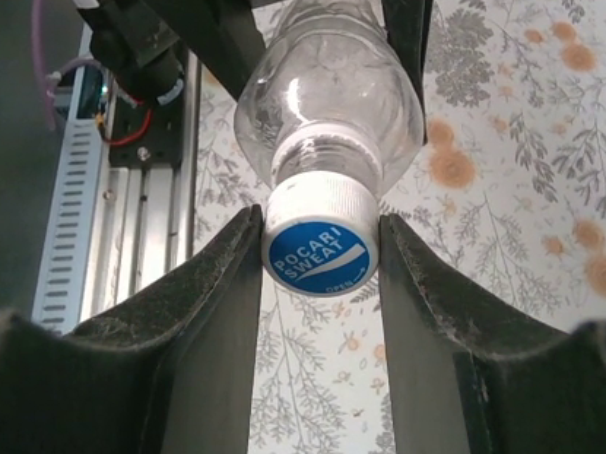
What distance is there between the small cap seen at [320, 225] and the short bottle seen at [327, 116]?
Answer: 4.3 cm
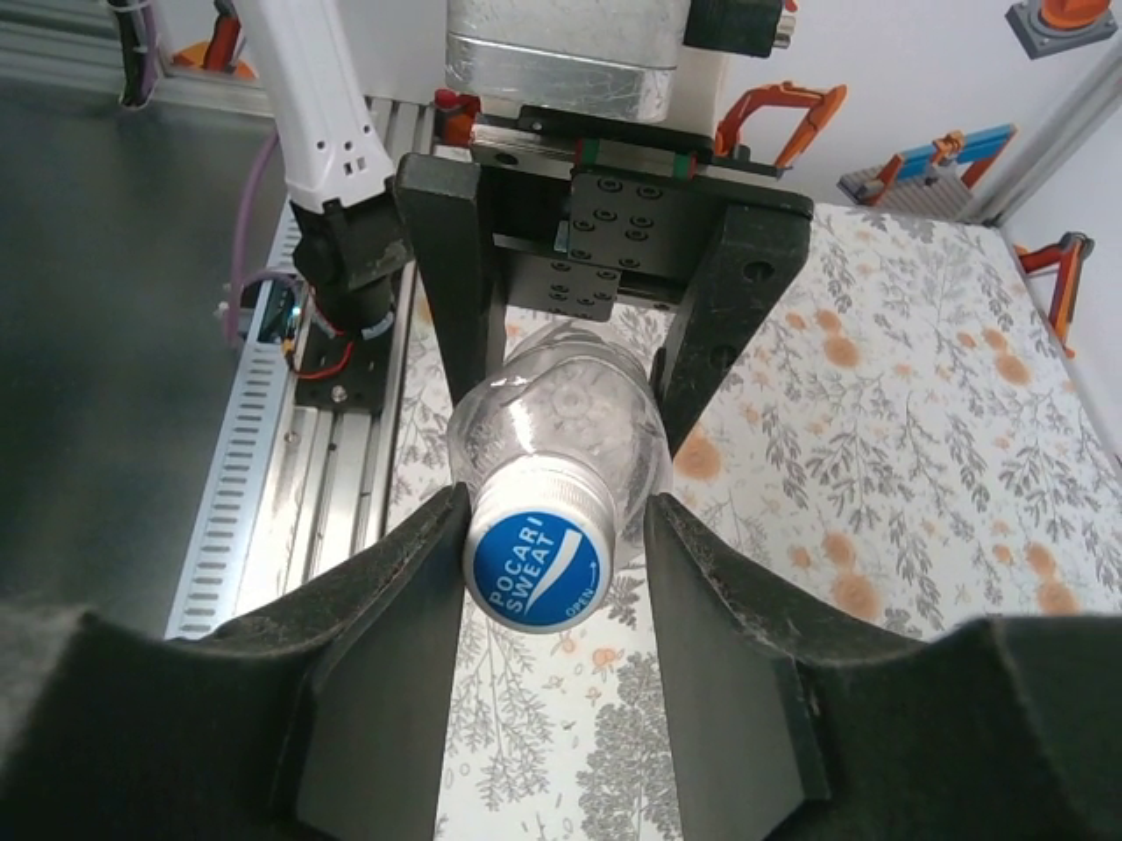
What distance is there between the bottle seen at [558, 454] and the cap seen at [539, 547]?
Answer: 2.6 cm
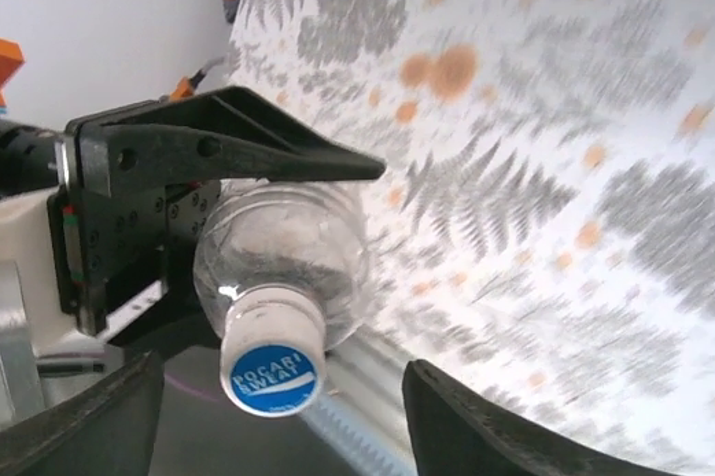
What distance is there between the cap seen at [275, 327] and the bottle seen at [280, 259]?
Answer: 4.0 cm
